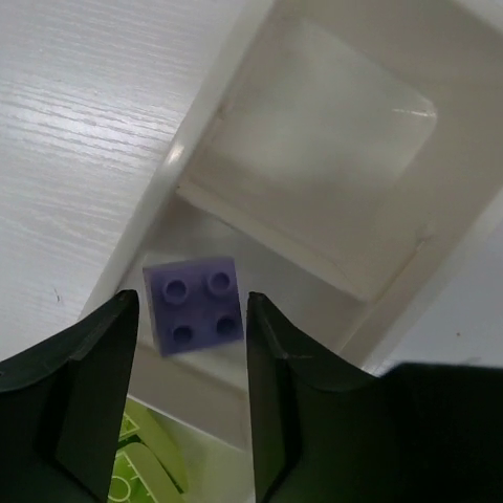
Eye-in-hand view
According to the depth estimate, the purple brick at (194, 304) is 14.9 centimeters from the camera.
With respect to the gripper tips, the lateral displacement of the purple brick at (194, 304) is 0.4 centimeters to the right.
